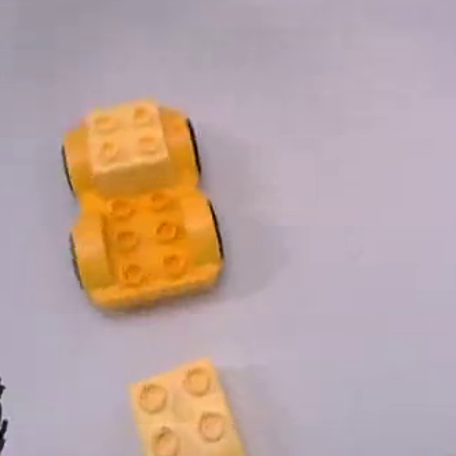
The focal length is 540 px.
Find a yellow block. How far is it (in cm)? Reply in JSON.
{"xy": [128, 148], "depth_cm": 22.7}
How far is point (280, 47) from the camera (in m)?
0.324
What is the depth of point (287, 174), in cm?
27.1
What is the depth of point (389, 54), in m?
0.324
